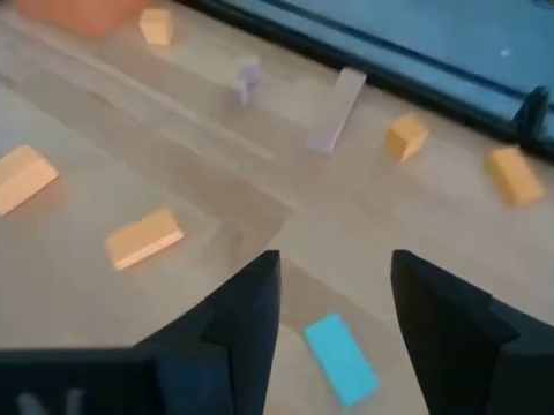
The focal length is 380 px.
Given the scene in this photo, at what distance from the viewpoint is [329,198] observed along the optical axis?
1.195 feet

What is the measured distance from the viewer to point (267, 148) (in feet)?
1.31

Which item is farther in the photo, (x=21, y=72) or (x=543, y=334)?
(x=21, y=72)

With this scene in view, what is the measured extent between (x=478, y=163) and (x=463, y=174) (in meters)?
0.03

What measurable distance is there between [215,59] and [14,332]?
0.36 m

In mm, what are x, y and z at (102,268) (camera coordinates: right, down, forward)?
(-151, 53, 337)

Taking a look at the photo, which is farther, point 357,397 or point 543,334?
point 357,397

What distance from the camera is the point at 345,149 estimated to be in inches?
15.55

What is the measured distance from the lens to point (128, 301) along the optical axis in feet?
1.05

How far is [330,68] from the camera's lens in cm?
46.3

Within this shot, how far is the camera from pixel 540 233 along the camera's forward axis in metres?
0.33

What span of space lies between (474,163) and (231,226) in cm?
25.9

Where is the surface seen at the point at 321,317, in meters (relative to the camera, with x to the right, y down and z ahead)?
(0.037, 0.090, 0.305)

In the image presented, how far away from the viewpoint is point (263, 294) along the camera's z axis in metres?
0.08

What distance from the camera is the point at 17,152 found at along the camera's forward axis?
1.215 ft

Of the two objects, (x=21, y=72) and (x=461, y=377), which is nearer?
(x=461, y=377)

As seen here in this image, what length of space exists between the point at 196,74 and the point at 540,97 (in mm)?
385

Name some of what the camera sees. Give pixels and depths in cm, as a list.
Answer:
- teal block (341,354): 27.4 cm
